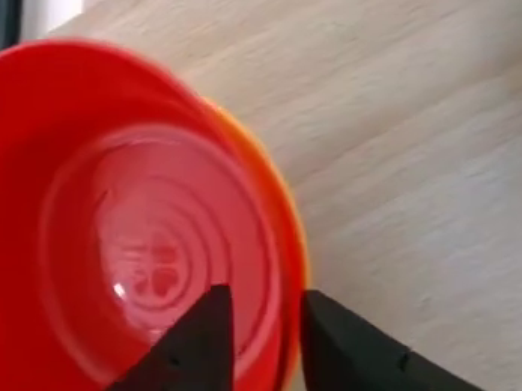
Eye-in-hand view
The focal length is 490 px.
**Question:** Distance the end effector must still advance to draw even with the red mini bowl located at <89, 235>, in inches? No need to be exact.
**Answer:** 3

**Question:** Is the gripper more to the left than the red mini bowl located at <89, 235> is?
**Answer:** No.

